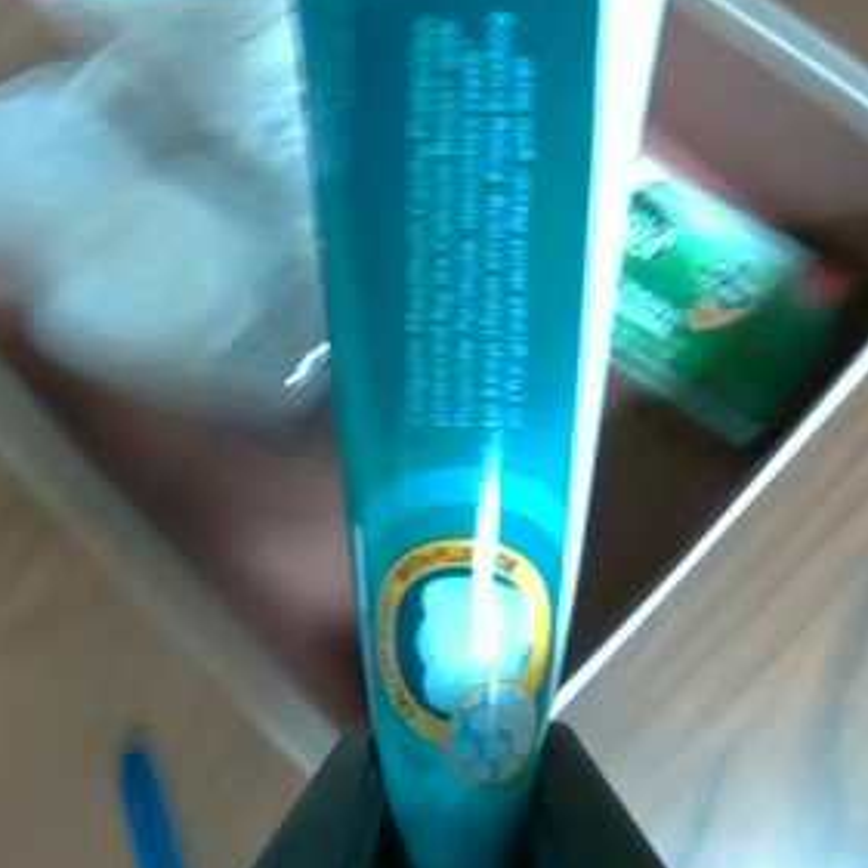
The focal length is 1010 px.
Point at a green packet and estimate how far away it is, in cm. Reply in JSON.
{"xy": [727, 310], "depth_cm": 28.0}
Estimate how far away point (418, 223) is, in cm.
5.9
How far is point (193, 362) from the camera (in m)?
0.211
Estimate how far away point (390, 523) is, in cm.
6.6
